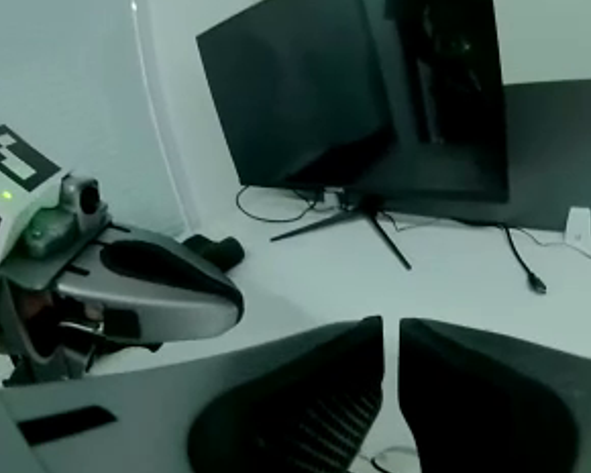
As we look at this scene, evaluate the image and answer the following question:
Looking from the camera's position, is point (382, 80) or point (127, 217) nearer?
point (382, 80)

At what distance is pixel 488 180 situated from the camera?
0.368m

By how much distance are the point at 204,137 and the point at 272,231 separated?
0.414 meters

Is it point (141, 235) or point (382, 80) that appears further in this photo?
point (382, 80)

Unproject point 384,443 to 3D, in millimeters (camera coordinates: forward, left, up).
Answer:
(268, -70, -197)

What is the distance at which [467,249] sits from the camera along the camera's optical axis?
46.6cm

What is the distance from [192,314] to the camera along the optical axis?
0.185m

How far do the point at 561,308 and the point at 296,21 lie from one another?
22.83 inches

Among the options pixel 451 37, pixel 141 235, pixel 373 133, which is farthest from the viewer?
pixel 373 133

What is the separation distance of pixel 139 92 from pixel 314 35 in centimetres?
62.7

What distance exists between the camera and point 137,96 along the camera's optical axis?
32.55 inches

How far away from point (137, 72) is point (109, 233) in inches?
31.91

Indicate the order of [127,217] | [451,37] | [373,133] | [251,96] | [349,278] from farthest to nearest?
[127,217] → [251,96] → [349,278] → [373,133] → [451,37]

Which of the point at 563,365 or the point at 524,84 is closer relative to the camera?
the point at 563,365

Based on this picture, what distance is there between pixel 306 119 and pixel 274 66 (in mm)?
118

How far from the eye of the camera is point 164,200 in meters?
0.951

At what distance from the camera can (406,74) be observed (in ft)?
1.192

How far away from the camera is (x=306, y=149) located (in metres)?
0.580

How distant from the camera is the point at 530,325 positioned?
299mm

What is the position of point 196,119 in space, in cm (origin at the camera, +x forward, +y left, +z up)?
(92.0, 31.4, 34.1)

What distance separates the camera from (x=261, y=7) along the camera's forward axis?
18.52 inches

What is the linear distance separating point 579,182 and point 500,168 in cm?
14.7

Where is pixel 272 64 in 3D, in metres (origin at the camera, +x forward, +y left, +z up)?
(0.524, 0.057, 0.310)
